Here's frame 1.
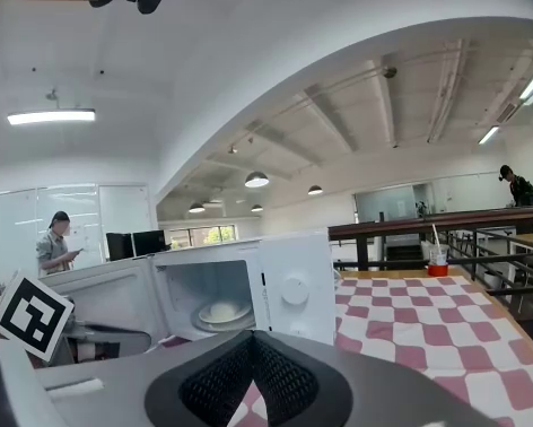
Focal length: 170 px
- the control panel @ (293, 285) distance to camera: 21cm.
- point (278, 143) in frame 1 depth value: 402cm.
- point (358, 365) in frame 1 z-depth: 5cm.
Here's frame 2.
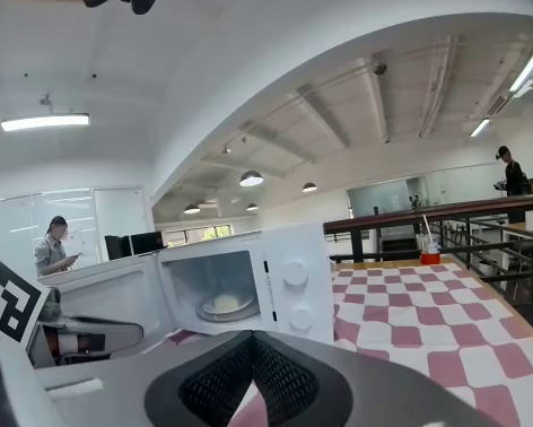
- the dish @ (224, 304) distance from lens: 41cm.
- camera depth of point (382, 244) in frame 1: 367cm.
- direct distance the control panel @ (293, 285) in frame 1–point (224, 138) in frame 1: 183cm.
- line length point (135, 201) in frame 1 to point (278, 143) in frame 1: 326cm.
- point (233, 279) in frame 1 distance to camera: 58cm.
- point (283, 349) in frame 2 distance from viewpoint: 7cm.
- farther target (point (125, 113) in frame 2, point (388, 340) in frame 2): Point (125, 113) in frame 2.
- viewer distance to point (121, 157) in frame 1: 240cm.
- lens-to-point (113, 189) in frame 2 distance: 230cm.
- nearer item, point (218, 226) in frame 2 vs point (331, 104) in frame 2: Point (331, 104) in frame 2.
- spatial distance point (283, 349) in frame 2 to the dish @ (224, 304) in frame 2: 40cm.
